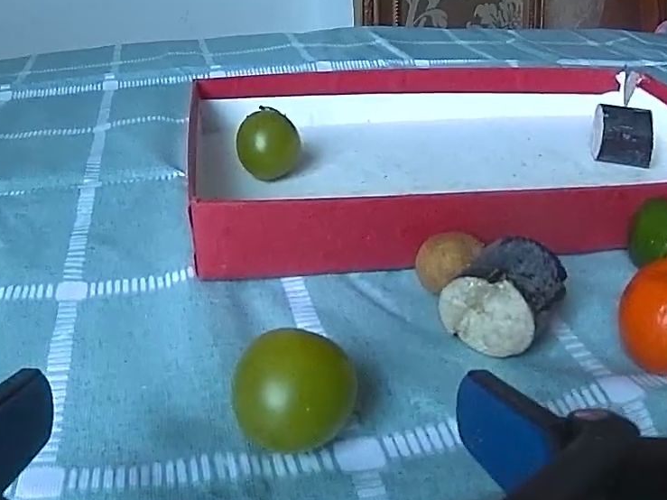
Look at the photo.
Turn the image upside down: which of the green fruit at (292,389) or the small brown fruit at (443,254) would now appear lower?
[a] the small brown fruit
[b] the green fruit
[a]
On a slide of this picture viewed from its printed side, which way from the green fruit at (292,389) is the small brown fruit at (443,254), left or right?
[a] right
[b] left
[a]
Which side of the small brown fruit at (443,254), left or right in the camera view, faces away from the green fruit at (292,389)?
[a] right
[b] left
[a]
